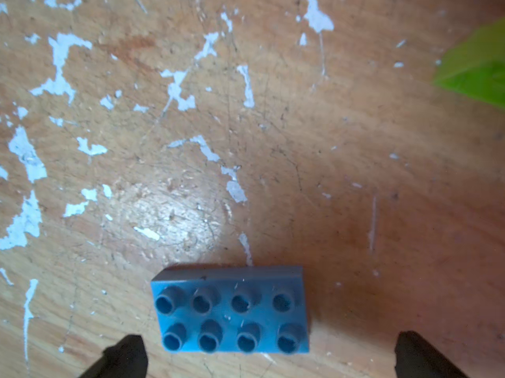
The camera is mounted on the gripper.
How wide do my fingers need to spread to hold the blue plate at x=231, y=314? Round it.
roughly 3 centimeters

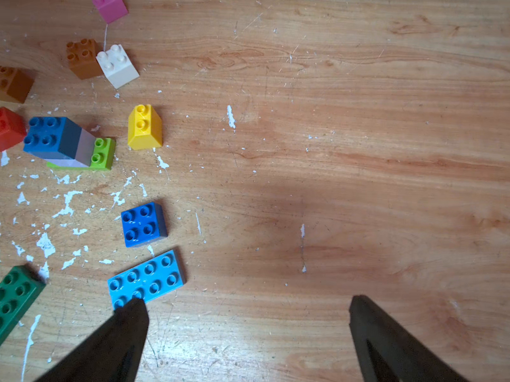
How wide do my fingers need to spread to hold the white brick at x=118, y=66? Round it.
roughly 3 centimeters

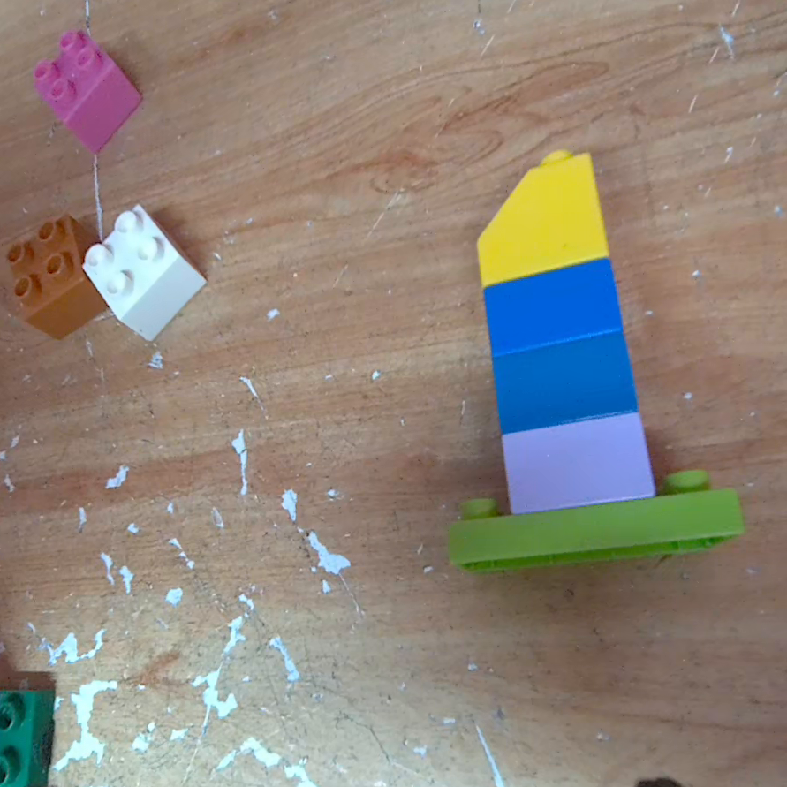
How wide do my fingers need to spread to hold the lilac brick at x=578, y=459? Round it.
roughly 2 centimeters

